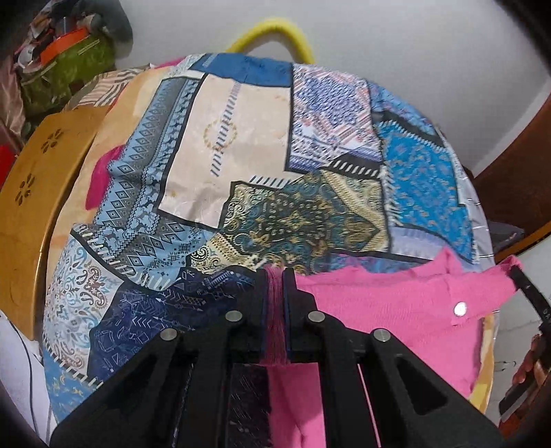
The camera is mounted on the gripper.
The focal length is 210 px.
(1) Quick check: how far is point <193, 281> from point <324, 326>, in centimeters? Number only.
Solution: 13.7
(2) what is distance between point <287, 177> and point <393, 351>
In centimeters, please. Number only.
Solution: 27.3
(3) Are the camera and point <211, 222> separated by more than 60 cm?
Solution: No.
